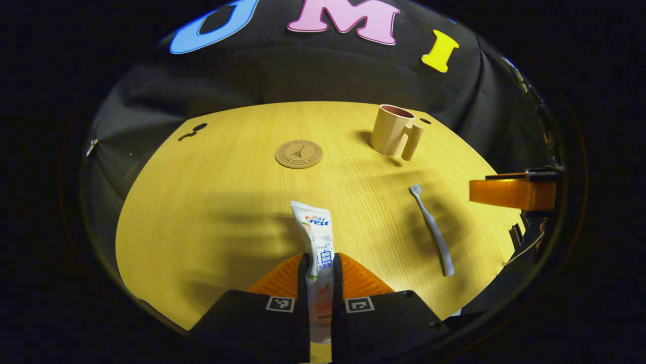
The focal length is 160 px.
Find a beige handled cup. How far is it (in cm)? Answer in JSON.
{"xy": [395, 135], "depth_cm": 27.3}
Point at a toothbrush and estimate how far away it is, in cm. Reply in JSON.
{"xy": [416, 188], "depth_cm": 24.9}
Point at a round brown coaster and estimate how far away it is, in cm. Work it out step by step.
Location: (299, 153)
Opposite edges: (275, 154), (322, 154)
Apparent span = 322 - 275 = 47 px
True span ≈ 8.7 cm
Distance from the camera = focal length · true span / apparent span = 160 · 8.7 / 47 = 29.6 cm
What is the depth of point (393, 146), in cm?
29.3
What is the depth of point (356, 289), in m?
0.076
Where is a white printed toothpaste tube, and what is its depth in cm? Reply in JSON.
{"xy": [313, 218], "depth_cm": 13.8}
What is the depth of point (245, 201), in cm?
21.1
